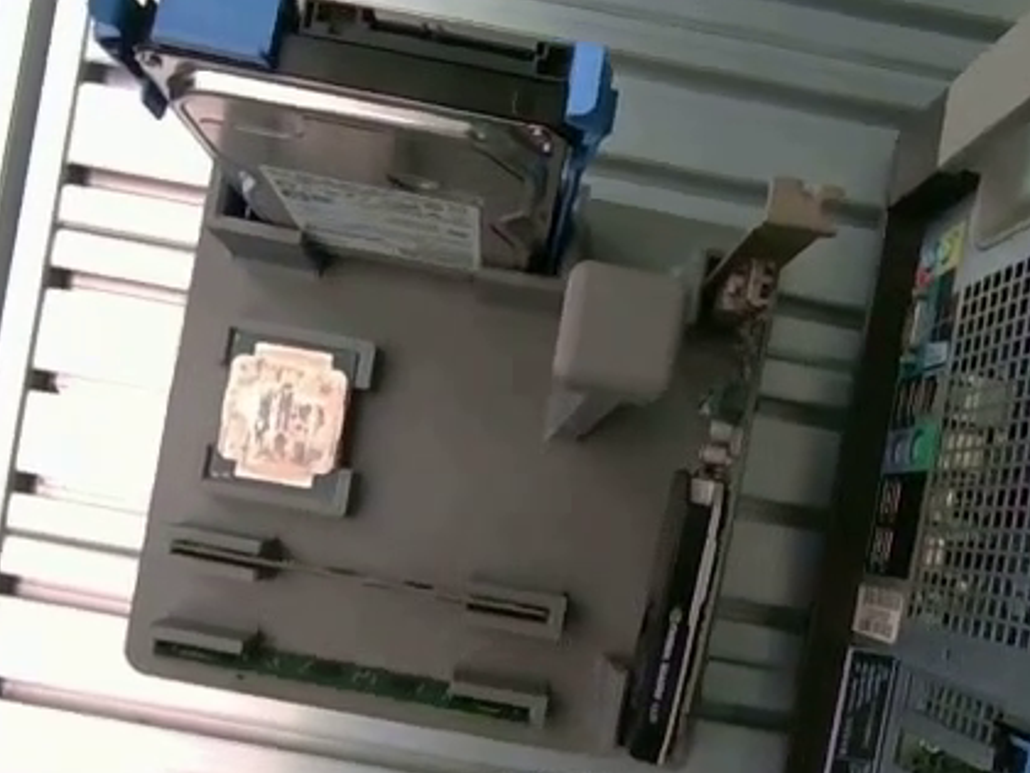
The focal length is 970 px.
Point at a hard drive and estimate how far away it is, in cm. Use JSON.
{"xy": [383, 133], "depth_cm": 22.5}
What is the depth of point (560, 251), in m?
0.320
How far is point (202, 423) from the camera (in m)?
0.361
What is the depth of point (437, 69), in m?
0.215
